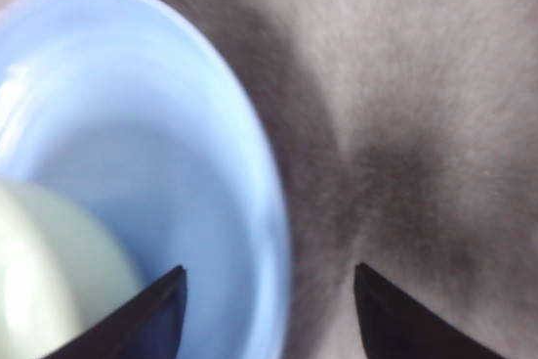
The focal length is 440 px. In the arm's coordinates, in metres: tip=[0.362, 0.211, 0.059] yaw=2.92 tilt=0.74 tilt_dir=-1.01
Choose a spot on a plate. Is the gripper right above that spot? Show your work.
Plate: at (90, 94)
Spot straight below the gripper: (295, 275)
Gap right in the image ≈ -0.096 m
Gap up in the image ≈ 0.070 m
Image right, in the arm's axes = (cos(yaw), sin(yaw)) = (cos(2.92), sin(2.92)) = (-0.976, 0.220)
Image up, in the arm's axes = (-sin(yaw), cos(yaw)) = (-0.220, -0.976)
Move = gap right * image right + gap up * image up = -0.096 * (-0.976, 0.220) + 0.070 * (-0.220, -0.976) = (0.078, -0.089) m
Target = tip + move = (0.362, 0.211) + (0.078, -0.089) = (0.440, 0.122) m
Distance to move = sqrt(0.078^2 + (-0.089)^2) = 0.118 m
Lined up (within 0.02 m)? 0.118 >= 0.02, so no
